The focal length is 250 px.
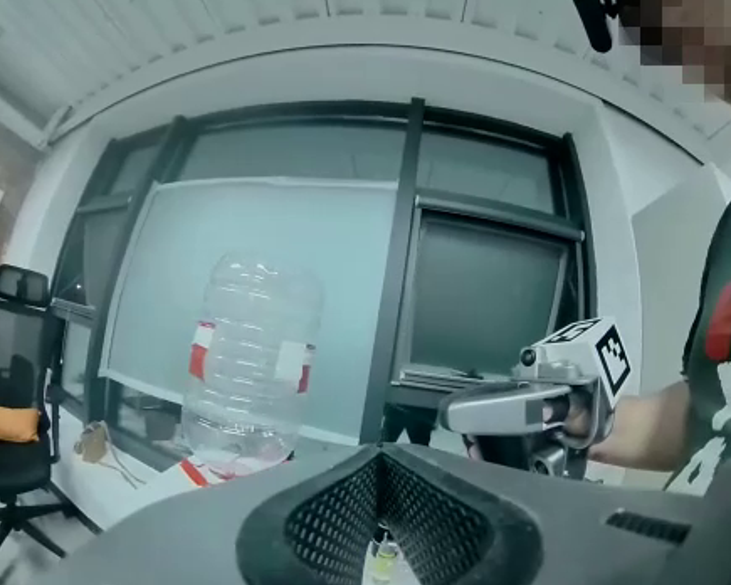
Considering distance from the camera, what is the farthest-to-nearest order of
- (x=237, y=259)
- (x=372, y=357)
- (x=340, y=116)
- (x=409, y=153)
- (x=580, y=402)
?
1. (x=340, y=116)
2. (x=409, y=153)
3. (x=372, y=357)
4. (x=237, y=259)
5. (x=580, y=402)

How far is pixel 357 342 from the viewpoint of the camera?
3.480 feet

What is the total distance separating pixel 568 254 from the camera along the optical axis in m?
1.073

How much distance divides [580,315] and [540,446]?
111.7cm

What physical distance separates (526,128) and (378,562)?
2254mm

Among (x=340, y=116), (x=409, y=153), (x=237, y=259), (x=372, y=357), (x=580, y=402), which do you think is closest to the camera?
(x=580, y=402)

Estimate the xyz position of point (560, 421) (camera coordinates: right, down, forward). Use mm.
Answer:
(158, 100, 157)

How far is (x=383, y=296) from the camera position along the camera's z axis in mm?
998

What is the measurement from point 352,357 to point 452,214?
2.594 ft

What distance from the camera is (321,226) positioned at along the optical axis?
1215 mm

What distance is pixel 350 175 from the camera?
4.469 ft

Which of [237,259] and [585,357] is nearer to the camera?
[585,357]

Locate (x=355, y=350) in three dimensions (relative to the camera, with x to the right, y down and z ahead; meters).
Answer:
(-0.043, 0.245, 1.052)

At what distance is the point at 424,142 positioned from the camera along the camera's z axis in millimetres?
1401

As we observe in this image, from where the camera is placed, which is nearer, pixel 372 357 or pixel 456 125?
pixel 372 357

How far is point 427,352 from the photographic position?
3.550ft

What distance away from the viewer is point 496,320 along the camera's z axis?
1.091m

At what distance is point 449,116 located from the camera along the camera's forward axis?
1.312 meters

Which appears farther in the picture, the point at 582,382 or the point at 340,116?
the point at 340,116

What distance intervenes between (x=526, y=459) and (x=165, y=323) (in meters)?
1.588

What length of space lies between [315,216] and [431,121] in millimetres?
898

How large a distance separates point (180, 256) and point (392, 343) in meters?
1.254

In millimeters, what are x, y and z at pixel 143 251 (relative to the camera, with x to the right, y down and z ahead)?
(-1377, -295, 1310)
